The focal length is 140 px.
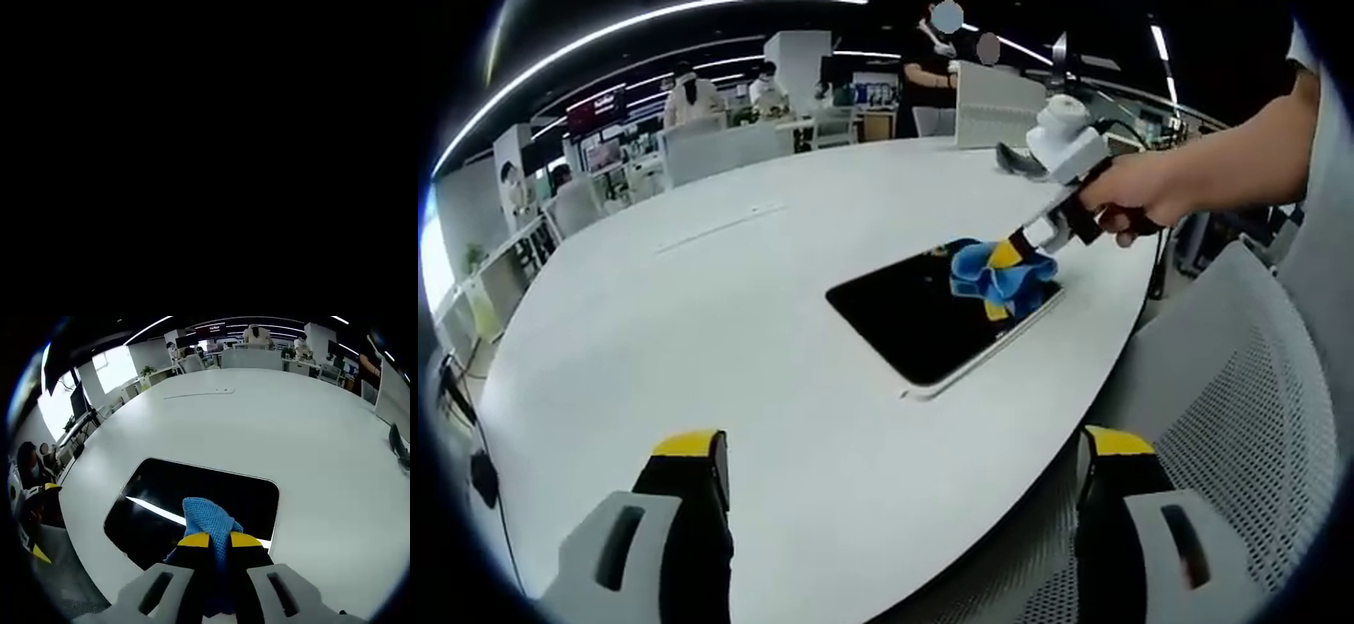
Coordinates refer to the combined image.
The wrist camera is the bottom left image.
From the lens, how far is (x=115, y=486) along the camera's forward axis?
8.32 inches

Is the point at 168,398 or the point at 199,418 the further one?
the point at 168,398

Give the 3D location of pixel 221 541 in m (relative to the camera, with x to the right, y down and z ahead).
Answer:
(0.008, 0.052, 0.090)

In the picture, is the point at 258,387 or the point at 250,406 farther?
the point at 258,387

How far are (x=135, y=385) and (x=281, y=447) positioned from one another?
16.382 feet

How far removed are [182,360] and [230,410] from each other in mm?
1874

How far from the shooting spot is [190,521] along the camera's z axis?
0.382 feet

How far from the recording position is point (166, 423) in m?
0.321

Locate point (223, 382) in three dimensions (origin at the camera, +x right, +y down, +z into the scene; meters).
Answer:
(0.054, -0.387, 0.493)

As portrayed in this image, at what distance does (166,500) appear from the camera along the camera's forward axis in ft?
0.550

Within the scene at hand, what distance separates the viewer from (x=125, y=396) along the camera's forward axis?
331.4 centimetres

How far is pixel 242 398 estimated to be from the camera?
0.349m

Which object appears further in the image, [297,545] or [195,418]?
[195,418]

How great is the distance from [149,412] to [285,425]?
43.4cm

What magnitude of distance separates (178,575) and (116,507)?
0.186 meters

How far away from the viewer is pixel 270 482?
15.4 cm

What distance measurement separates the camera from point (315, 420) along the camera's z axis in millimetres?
234
